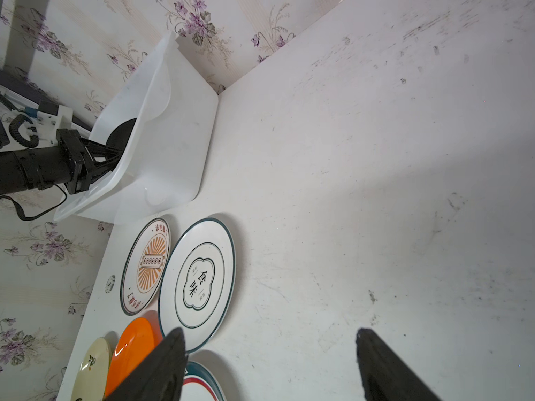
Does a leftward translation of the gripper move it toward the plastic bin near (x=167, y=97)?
Yes.
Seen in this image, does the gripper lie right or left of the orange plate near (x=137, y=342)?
right
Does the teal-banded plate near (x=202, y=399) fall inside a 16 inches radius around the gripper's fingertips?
Yes.
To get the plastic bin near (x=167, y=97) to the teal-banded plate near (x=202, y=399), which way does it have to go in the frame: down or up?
down
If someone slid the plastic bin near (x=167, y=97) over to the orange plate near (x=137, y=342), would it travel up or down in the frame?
down
